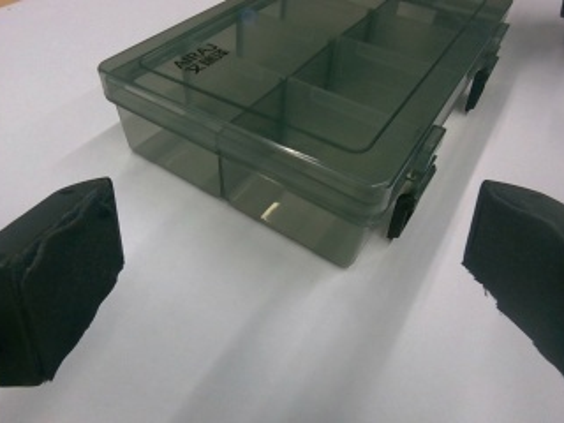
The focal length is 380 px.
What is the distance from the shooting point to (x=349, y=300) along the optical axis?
0.147 metres

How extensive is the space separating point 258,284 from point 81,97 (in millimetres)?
167

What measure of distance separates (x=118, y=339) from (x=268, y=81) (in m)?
0.122

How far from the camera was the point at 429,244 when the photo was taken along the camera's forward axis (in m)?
0.168

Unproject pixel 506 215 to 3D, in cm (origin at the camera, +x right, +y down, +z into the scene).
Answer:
(4.3, 0.1, 7.4)

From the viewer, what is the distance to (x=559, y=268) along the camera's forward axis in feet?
0.216

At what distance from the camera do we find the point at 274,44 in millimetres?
220

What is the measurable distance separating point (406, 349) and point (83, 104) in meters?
0.214

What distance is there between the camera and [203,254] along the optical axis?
0.515ft

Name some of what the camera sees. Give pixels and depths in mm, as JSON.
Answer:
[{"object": "box", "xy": [307, 97], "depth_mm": 170}]

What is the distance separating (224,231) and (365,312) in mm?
67

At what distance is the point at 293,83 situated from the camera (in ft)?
0.555

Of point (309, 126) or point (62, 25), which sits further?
point (62, 25)

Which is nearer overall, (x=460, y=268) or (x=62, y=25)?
(x=460, y=268)

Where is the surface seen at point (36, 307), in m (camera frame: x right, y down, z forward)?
(-0.041, 0.016, 0.061)

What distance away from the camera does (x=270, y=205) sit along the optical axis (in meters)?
0.157

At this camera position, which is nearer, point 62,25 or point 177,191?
point 177,191

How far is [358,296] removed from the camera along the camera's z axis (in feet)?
0.487
